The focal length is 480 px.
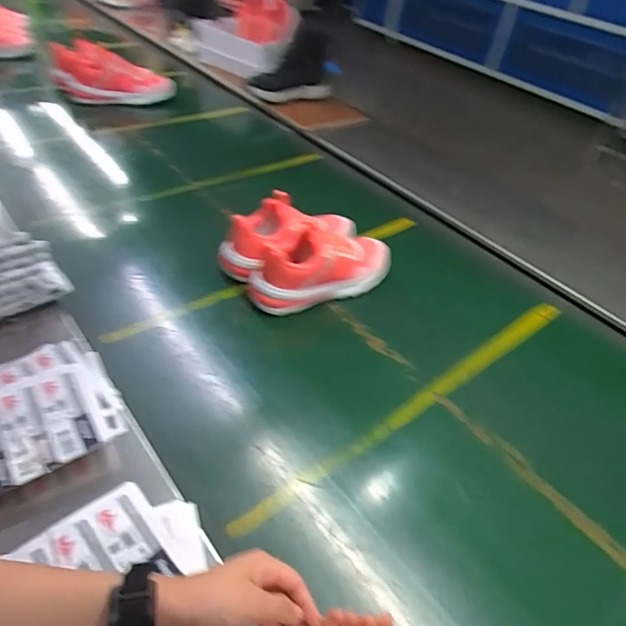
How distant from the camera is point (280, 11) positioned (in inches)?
58.07

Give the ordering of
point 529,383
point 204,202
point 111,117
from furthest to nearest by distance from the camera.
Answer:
1. point 111,117
2. point 204,202
3. point 529,383

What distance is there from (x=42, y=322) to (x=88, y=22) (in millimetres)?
1832

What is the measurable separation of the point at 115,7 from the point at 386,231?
179.2cm

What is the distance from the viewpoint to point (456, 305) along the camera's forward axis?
44.03 inches

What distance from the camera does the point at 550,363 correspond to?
2.394 feet

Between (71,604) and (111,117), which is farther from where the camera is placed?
(111,117)

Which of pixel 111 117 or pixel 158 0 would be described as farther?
pixel 158 0

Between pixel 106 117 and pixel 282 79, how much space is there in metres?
0.531

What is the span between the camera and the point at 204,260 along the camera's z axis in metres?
1.195

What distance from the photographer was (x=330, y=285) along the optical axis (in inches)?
32.15

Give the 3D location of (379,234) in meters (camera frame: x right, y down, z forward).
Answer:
(0.143, -0.169, 1.025)

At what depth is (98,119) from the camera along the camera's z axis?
1.336 m

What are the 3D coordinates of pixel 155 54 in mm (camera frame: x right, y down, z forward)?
(-581, -951, 1758)

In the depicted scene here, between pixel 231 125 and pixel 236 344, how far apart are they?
3.158ft

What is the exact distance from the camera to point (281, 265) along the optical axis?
2.441 ft

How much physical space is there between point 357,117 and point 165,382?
1130 millimetres

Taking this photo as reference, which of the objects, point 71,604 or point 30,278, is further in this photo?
point 30,278

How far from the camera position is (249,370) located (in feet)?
2.468

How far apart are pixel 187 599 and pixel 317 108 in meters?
1.370

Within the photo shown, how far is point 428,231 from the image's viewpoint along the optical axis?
1036 mm

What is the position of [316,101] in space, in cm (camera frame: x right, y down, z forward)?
(0.9, -64.3, 144.9)

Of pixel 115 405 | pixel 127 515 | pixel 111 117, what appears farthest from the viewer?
pixel 111 117
